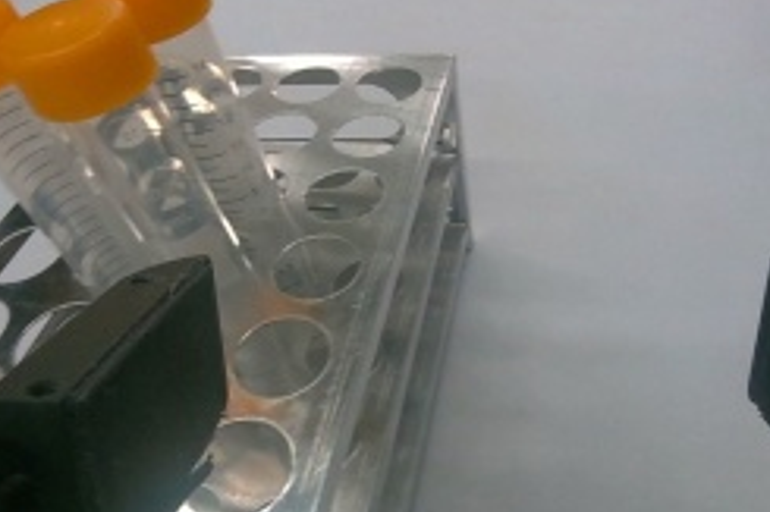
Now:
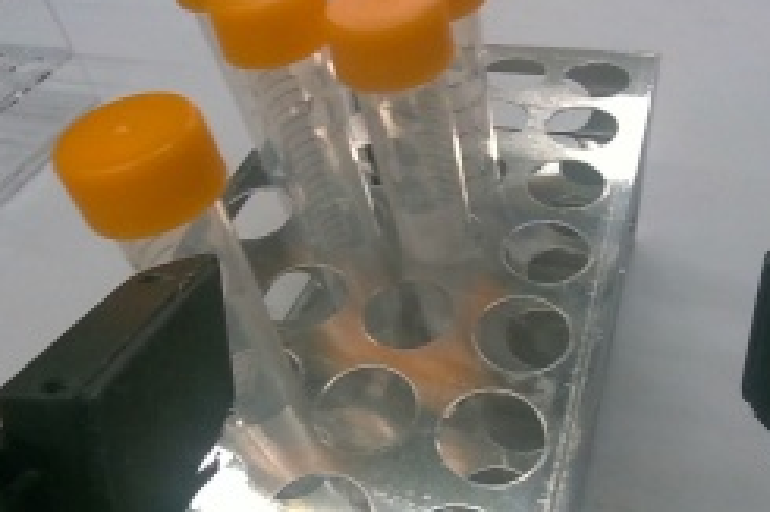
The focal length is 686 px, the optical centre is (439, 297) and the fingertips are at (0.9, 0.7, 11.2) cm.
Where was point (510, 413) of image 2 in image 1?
[273, 439]
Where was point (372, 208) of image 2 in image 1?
[141, 240]
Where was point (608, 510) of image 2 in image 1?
out of view
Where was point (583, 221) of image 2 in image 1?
[356, 232]
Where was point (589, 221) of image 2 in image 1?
[364, 232]
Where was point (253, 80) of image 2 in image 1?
out of view
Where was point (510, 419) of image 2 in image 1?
[275, 446]
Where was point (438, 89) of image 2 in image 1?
[162, 111]
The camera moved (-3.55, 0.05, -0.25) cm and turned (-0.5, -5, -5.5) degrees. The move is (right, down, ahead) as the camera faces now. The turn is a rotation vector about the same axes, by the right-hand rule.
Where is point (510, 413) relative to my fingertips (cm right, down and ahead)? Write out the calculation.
Match in image 1: (273, 439)
Lens distortion: small
Corrected for the turn = (273, 439) rotated by (0.5, 5, 5.5) degrees = (323, 417)
Shift in x = 323 - 510 = -187 px
Pixels from centre = 323 - 439 = -116 px
Depth = (focal length * move right - pixels from centre * move ahead) / shift = (686 * (-3.55) - (-116) * (-0.25)) / (-187) = (-2435.3 - 29) / (-187) = -2464.3 / (-187) = 13.2 cm
Right of the camera = (x - centre x) * depth / focal length = (510 - 439) * 13.2 / 686 = 1.4 cm
Down from the camera = (y - centre y) * depth / focal length = (413 - 297) * 13.2 / 686 = 2.2 cm
Offset = (right, down, depth) - fingertips = (1.4, 2.2, 13.2) - (0.9, 0.7, 11.2) = (0.5, 1.5, 2.0) cm
Between the fingers? no
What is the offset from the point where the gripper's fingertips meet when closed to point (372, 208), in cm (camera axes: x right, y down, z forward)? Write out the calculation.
Match in image 1: (141, 240)
Lens distortion: small
Corrected for the turn = (141, 240) rotated by (0.5, 5, 5.5) degrees = (216, 211)
Shift in x = 216 - 372 = -156 px
Pixels from centre = 216 - 439 = -223 px
Depth = (focal length * move right - pixels from centre * move ahead) / shift = (686 * (-3.55) - (-223) * (-0.25)) / (-156) = (-2435.3 - 55.75) / (-156) = -2491.05 / (-156) = 16.0 cm
Right of the camera = (x - centre x) * depth / focal length = (372 - 439) * 16.0 / 686 = -1.6 cm
Down from the camera = (y - centre y) * depth / focal length = (208 - 297) * 16.0 / 686 = -2.1 cm
Offset = (right, down, depth) - fingertips = (-1.6, -2.1, 16.0) - (0.9, 0.7, 11.2) = (-2.5, -2.8, 4.8) cm
Between the fingers? no
